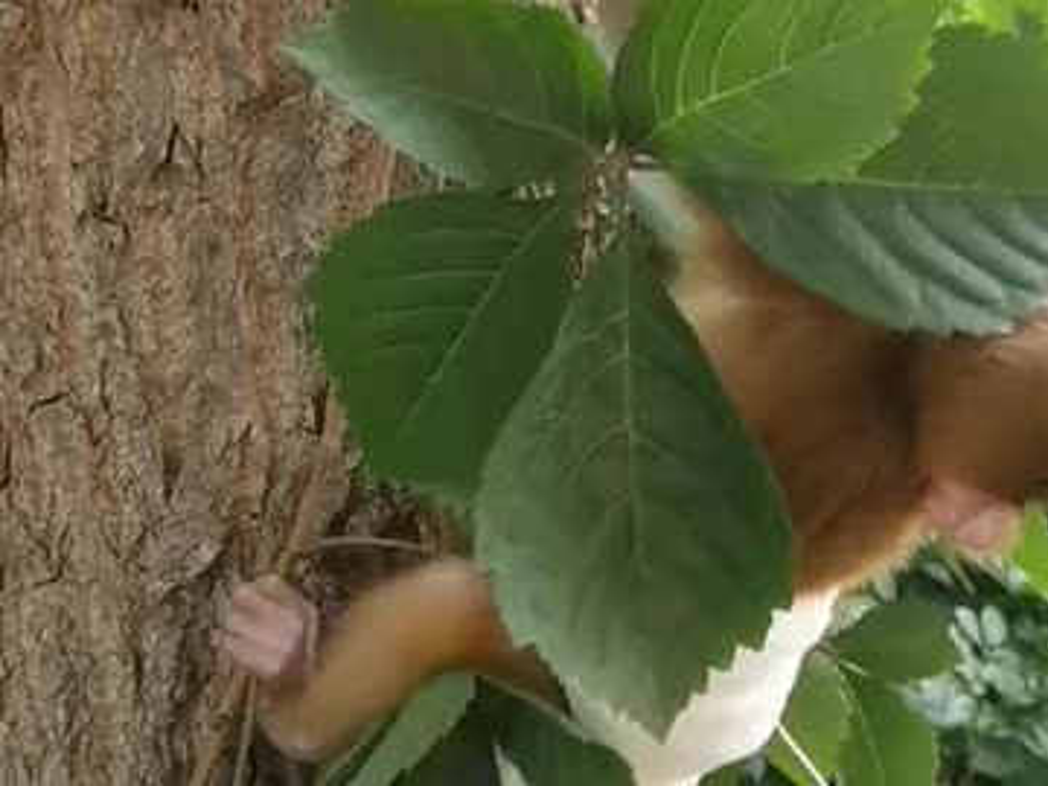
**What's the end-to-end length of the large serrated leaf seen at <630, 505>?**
10.0 cm

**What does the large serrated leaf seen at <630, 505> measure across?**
6.1 cm

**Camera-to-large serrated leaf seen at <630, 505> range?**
77.2 cm

